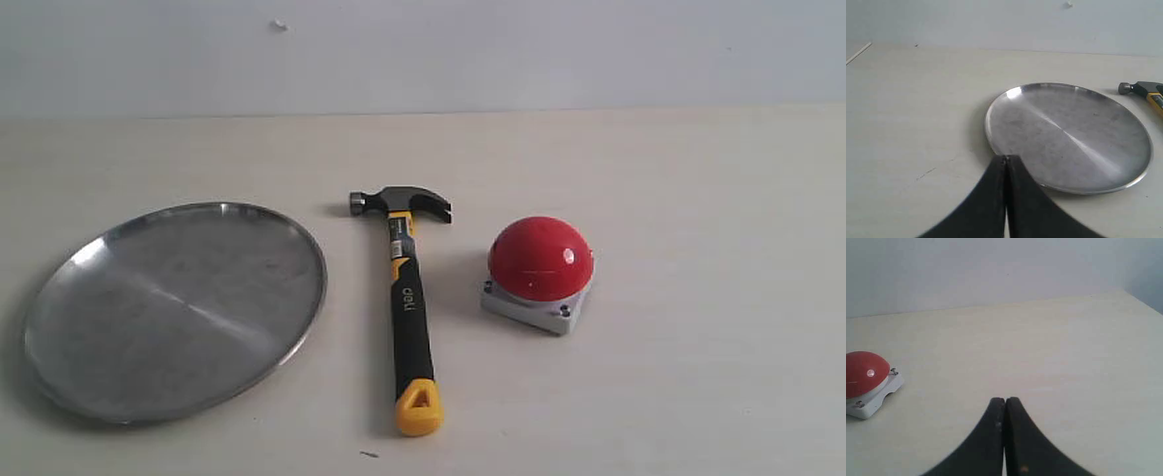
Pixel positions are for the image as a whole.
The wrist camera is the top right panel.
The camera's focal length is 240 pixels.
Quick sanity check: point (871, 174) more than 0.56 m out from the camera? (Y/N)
N
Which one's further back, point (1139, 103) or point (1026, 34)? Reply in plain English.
Ranking point (1139, 103) and point (1026, 34) by depth, the farther comes out as point (1026, 34).
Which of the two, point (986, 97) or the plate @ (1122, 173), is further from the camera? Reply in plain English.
For point (986, 97) versus the plate @ (1122, 173), the deeper object is point (986, 97).
